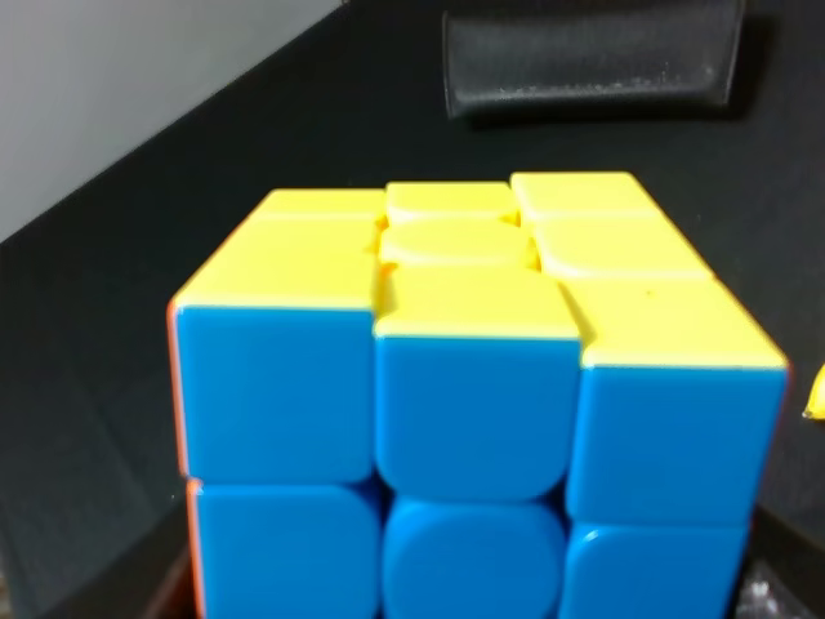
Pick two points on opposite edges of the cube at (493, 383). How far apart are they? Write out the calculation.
Actual size ≈ 1.8 cm
Edges: (377, 383), (576, 383)
Apparent size = 576 - 377 = 199 px
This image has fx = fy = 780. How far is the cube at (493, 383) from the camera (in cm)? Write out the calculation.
Depth = focal length * actual size / apparent size = 780 * 1.8 / 199 = 7.1 cm
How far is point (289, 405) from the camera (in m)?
0.072
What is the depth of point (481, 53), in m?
0.468
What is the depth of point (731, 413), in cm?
6.9
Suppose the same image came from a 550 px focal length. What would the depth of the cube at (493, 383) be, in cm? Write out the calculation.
Depth = focal length * actual size / apparent size = 550 * 1.8 / 199 = 5.0 cm
